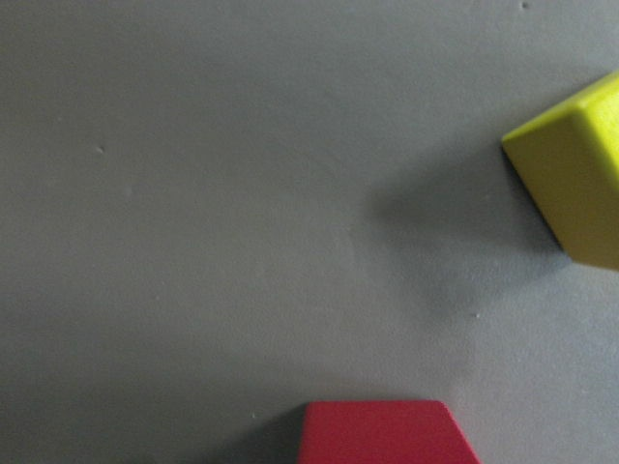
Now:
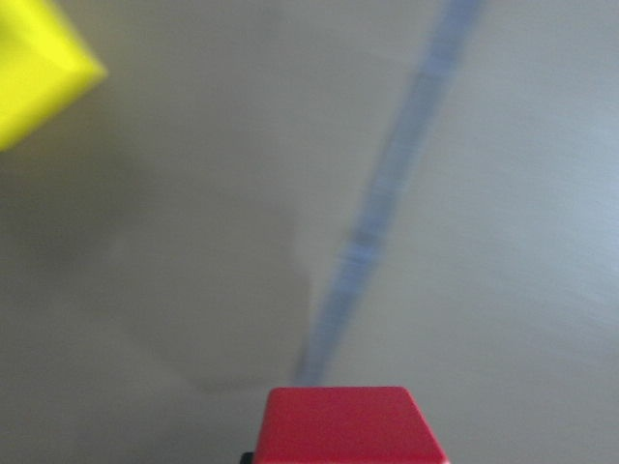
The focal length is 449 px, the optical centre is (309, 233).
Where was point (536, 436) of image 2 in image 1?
out of view
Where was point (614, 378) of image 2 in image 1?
out of view
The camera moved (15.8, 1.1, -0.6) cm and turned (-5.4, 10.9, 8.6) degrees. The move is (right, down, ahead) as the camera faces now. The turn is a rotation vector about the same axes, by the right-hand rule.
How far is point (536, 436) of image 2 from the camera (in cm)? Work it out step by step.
Same point in image 1: out of view, so can't triangulate
Depth by eye ≈ 22.3 cm
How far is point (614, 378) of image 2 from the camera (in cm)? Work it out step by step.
Same point in image 1: out of view, so can't triangulate
Depth by eye ≈ 22.5 cm
